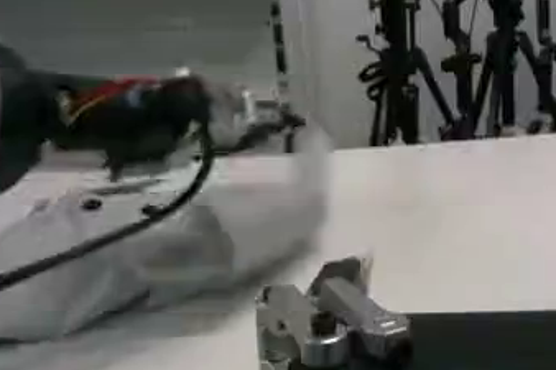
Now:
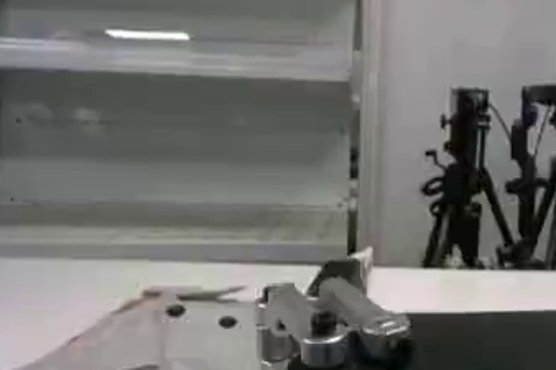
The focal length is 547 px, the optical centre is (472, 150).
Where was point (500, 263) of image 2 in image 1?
[442, 141]
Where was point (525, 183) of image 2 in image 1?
[461, 60]
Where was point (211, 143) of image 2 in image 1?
[127, 48]
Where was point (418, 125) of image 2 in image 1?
[347, 7]
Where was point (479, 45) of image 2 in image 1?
out of view
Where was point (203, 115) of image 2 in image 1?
[111, 18]
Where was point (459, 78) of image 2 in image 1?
out of view
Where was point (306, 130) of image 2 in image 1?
[229, 25]
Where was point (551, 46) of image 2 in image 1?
out of view
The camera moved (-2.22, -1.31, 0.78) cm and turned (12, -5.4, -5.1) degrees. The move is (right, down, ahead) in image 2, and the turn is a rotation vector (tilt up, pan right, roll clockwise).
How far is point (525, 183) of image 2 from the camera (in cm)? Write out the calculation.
In image 1: (461, 60)
Lens distortion: small
Corrected for the turn = (461, 60) rotated by (-12, 5.4, 5.1) degrees = (515, 177)
Disparity in x = 515 − 525 = -10 px
Pixels from centre = 515 − 472 = 43 px
Depth = (focal length × move right − pixels from centre × move ahead) ÷ disparity = (547 × (-2.22) − 43 × 0.78) ÷ (-10) = (-1214.34 − 33.54) ÷ (-10) = -1247.88 ÷ (-10) = 124.8 cm
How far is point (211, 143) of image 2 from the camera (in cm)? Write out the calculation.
In image 1: (127, 48)
Lens distortion: small
Corrected for the turn = (127, 48) rotated by (-12, 5.4, 5.1) degrees = (206, 140)
Disparity in x = 206 − 211 = -5 px, too small to triangulate
Depth by eye ≈ 140.0 cm
